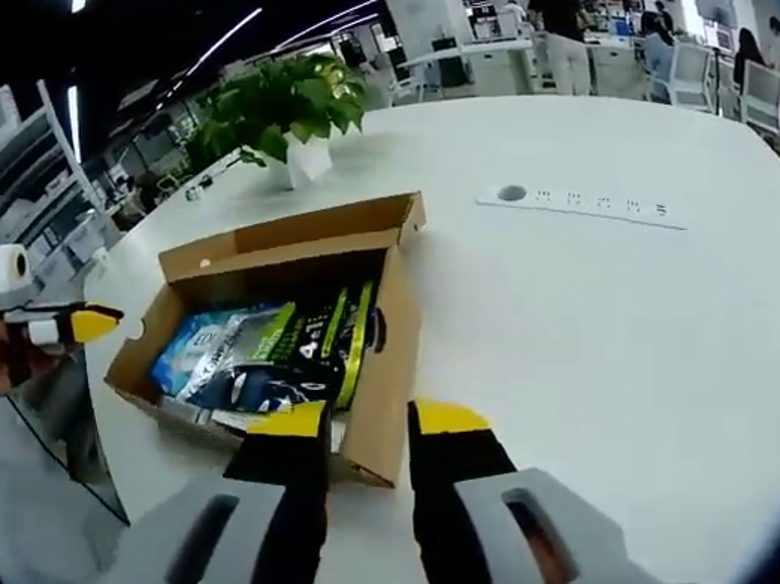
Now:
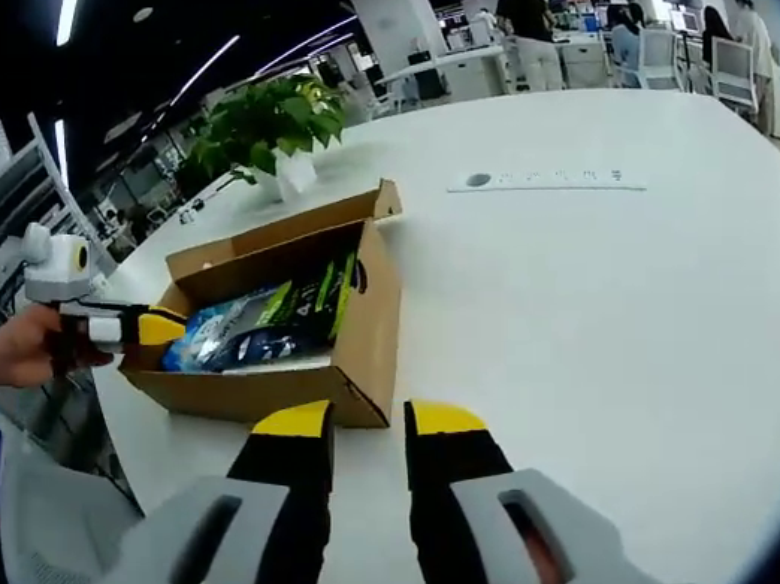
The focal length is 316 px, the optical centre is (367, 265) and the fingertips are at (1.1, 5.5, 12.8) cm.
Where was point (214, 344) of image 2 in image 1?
[209, 366]
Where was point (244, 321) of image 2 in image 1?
[240, 346]
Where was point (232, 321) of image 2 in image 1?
[227, 342]
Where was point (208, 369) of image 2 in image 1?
[197, 404]
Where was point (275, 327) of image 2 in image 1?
[274, 368]
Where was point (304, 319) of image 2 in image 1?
[308, 364]
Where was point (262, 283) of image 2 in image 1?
[263, 293]
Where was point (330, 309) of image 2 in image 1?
[340, 357]
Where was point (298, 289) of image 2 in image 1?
[302, 318]
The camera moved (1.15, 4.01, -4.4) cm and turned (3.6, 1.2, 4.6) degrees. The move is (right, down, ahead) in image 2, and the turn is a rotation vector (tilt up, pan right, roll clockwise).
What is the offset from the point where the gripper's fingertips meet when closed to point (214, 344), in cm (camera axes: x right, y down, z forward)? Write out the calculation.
In image 1: (209, 366)
Lens distortion: too large to triangulate
Depth by eye ≈ 28.2 cm
Right of the camera ≈ -15.3 cm
Down from the camera ≈ 7.9 cm
From the fingertips = (right, down, depth) - fingertips = (-15.3, 7.9, 28.2) - (1.1, 5.5, 12.8) = (-16.4, 2.4, 15.4) cm
Between the fingers? no
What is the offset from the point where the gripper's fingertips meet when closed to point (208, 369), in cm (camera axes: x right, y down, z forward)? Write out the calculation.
In image 1: (197, 404)
Lens distortion: too large to triangulate
Depth by eye ≈ 24.0 cm
Right of the camera ≈ -13.9 cm
Down from the camera ≈ 9.1 cm
From the fingertips = (right, down, depth) - fingertips = (-13.9, 9.1, 24.0) - (1.1, 5.5, 12.8) = (-15.0, 3.6, 11.2) cm
Between the fingers? no
